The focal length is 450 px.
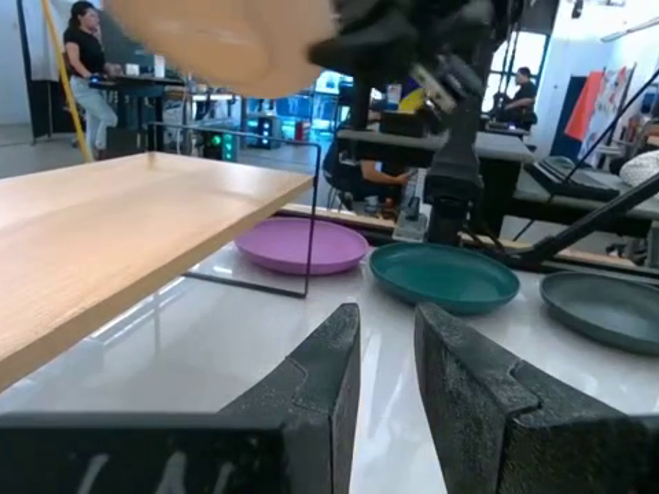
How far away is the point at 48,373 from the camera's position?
37.1 centimetres

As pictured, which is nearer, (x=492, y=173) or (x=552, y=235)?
(x=552, y=235)

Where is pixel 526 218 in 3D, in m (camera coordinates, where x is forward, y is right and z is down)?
(1.007, 0.454, -0.065)

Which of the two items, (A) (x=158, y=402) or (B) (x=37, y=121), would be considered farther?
(B) (x=37, y=121)

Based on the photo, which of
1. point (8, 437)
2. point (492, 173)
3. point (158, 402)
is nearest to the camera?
point (8, 437)

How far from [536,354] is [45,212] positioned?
0.465 meters

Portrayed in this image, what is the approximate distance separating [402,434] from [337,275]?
0.995 feet

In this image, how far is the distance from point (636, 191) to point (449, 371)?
2.450 ft

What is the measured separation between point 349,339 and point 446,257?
0.614 m

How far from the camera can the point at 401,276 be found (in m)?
0.622

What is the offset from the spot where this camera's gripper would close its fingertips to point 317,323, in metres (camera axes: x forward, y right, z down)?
(0.378, -0.027, 0.063)

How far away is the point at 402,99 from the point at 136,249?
1052mm

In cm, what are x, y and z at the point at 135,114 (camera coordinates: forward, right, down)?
(371.3, -159.9, -109.2)

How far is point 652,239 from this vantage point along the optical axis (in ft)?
2.932

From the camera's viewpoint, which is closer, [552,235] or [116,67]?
[552,235]

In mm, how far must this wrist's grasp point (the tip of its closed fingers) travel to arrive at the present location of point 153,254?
185

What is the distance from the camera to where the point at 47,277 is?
223mm

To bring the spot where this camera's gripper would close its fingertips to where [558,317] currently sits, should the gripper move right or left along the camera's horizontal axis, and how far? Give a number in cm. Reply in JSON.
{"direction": "right", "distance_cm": 26.6}

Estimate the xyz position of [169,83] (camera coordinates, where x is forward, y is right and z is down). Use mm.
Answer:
(3720, -1321, -1357)

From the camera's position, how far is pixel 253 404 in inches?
2.39

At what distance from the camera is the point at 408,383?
399 mm

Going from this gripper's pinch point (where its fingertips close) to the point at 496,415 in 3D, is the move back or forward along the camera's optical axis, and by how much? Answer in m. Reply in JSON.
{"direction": "back", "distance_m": 0.051}

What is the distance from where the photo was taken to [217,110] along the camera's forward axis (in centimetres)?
455.0

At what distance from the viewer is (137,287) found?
0.740 feet

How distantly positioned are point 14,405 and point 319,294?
0.320m

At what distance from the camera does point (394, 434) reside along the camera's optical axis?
33.9 cm

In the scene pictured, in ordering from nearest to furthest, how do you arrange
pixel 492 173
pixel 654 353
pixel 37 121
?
pixel 654 353, pixel 492 173, pixel 37 121
